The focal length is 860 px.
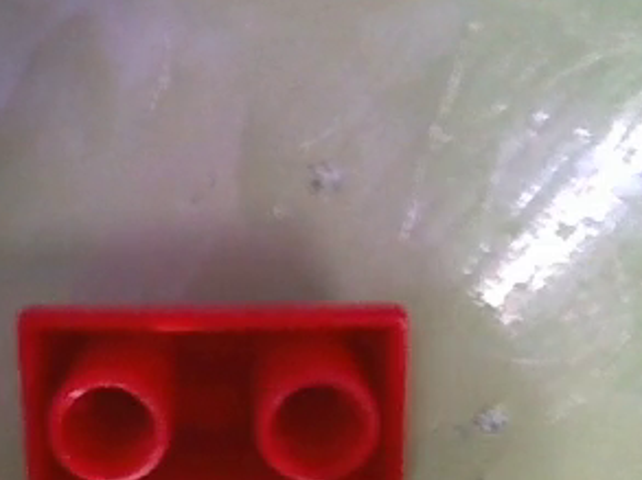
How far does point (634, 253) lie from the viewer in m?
0.091

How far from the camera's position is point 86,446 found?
71 millimetres

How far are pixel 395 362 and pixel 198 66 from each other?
3.4 cm

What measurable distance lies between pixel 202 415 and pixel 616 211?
4.6 centimetres

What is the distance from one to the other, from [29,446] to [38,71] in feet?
0.116

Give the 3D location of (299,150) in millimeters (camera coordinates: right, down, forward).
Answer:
(-2, -9, 85)

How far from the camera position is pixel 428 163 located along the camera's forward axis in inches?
3.41

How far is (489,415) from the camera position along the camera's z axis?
0.304 feet

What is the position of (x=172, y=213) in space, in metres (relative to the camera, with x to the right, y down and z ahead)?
(-0.015, -0.003, 0.085)

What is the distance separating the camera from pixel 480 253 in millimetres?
89

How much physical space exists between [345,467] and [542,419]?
30mm

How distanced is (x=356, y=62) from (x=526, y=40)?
0.054 feet

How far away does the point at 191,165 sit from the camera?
8.4cm

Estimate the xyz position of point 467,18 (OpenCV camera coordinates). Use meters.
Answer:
(0.014, -0.021, 0.084)

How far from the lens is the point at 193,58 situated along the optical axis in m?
0.082

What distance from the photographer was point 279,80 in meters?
0.083

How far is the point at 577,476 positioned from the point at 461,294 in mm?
24

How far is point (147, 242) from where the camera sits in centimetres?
8.5
